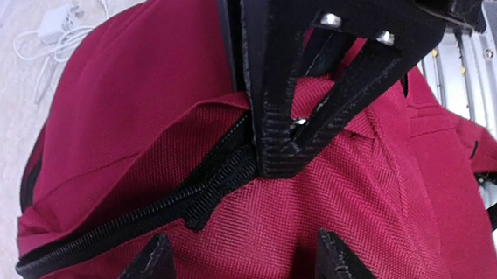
**right or left: the bag at pixel (x=141, y=166) position relative to gripper in the photo?
Options: left | right**
left

**Say whether the partly zipper at pixel (x=228, y=168) is more than 4.2 cm off the line the gripper points along.
Options: Yes | No**
No

